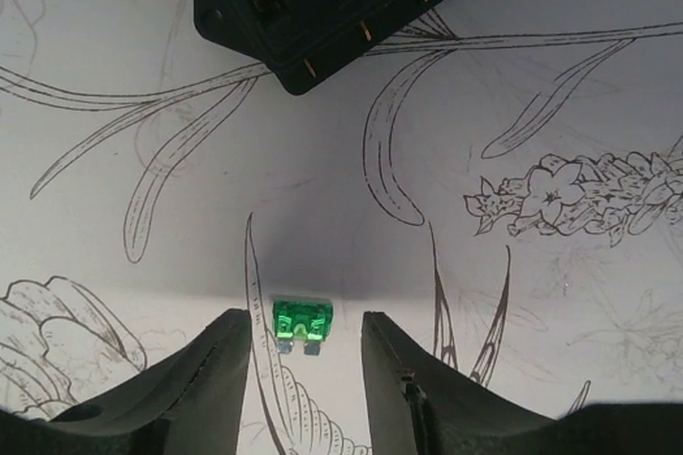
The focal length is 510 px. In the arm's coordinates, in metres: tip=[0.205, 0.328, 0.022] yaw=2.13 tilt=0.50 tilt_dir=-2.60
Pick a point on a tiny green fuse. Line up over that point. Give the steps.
Tiny green fuse: at (302, 320)
Going straight down, the gripper lands at: (295, 305)
Gap right in the picture ~ 0.003 m
Gap up in the picture ~ -0.005 m
Picture right, in the arm's axes = (cos(yaw), sin(yaw)) = (cos(2.13), sin(2.13)) = (-0.531, 0.848)
Picture up, in the arm's axes = (-sin(yaw), cos(yaw)) = (-0.848, -0.531)
Move = gap right * picture right + gap up * picture up = 0.003 * (-0.531, 0.848) + (-0.005) * (-0.848, -0.531) = (0.003, 0.005) m
Target = tip + move = (0.205, 0.328) + (0.003, 0.005) = (0.208, 0.333) m
Length of the move = sqrt(0.003**2 + 0.005**2) = 0.006 m
Lined up to begin with (within 0.02 m)? 0.006 < 0.02, so yes
